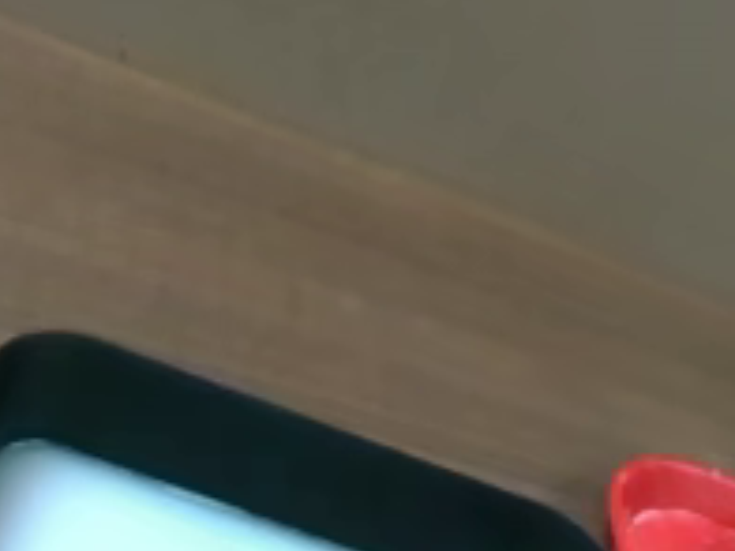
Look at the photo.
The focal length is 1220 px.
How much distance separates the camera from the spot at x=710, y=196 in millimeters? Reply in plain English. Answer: The spot at x=710, y=196 has a depth from the camera of 643 mm.
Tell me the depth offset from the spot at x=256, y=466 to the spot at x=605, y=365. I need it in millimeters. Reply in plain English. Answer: In this image, the spot at x=605, y=365 is behind the spot at x=256, y=466 by roughly 195 mm.
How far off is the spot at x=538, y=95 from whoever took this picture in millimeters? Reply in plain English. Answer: Measured from the camera, the spot at x=538, y=95 is 612 mm away.
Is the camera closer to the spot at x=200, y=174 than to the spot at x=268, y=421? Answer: No
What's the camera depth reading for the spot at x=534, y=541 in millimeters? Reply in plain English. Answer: Looking through the camera, the spot at x=534, y=541 is about 357 mm away.
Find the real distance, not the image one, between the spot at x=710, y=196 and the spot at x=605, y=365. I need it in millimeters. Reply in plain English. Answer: The 3D distance between the spot at x=710, y=196 and the spot at x=605, y=365 comes to 148 mm.
